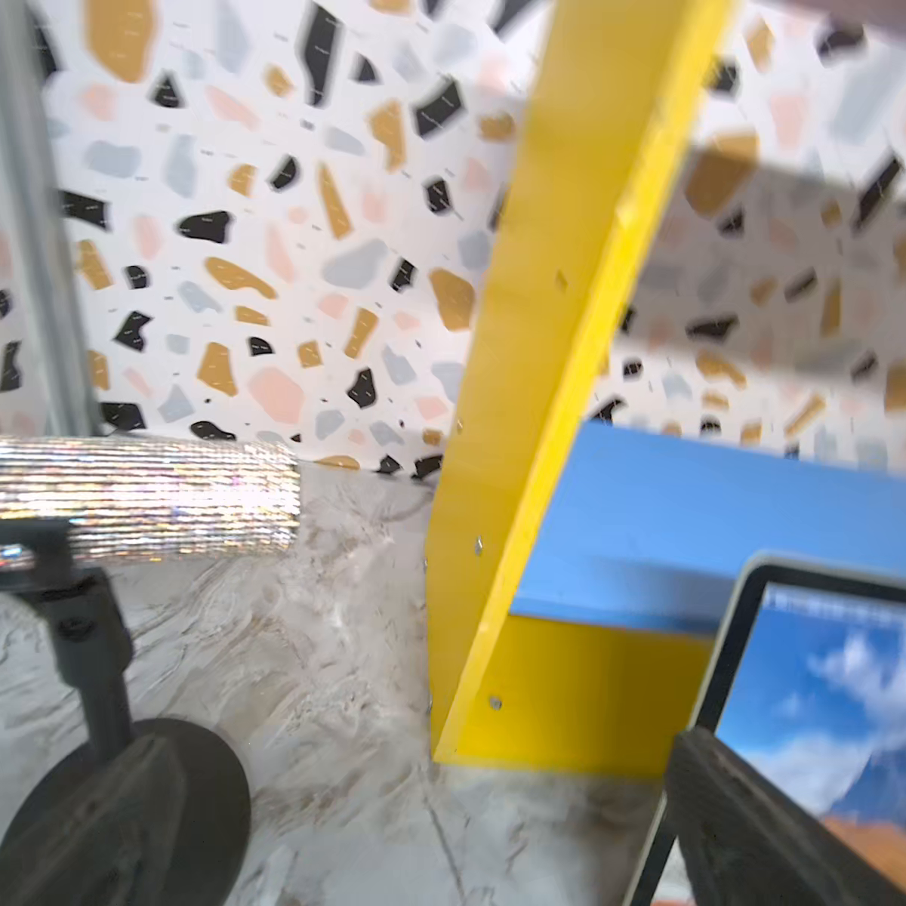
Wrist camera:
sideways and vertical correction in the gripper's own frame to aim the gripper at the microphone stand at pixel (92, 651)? It's 4.5 in to the left and 1.7 in down in the gripper's frame.
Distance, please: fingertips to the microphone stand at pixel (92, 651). The gap is 5.6 in.
